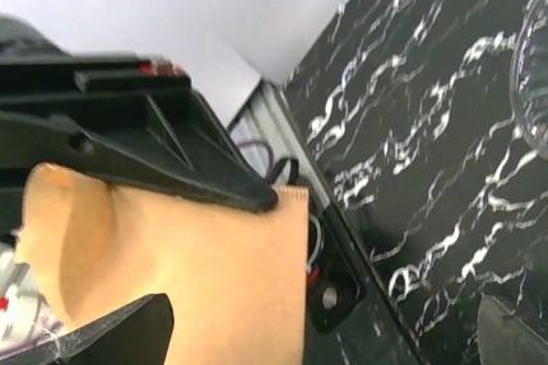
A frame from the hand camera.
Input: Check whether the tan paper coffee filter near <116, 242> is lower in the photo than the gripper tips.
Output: no
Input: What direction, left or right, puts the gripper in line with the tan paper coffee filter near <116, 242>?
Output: left
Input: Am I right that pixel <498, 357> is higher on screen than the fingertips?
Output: no
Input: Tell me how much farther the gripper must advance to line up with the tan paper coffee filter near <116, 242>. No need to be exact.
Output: 5 cm
